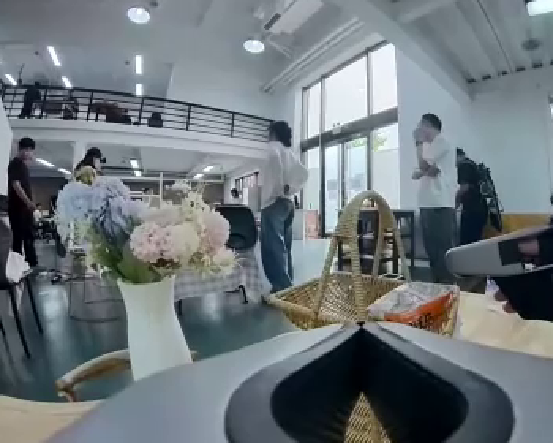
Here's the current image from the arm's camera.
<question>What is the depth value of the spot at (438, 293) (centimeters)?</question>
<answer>Around 21.5 cm.</answer>
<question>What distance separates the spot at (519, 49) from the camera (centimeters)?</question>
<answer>Around 131.7 cm.</answer>
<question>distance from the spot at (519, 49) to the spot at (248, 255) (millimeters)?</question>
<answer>Around 3508 mm.</answer>
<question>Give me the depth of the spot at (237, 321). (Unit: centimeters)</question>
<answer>Around 163.7 cm.</answer>
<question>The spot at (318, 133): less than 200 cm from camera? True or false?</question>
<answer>False.</answer>
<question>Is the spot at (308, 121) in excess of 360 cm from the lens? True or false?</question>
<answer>True.</answer>
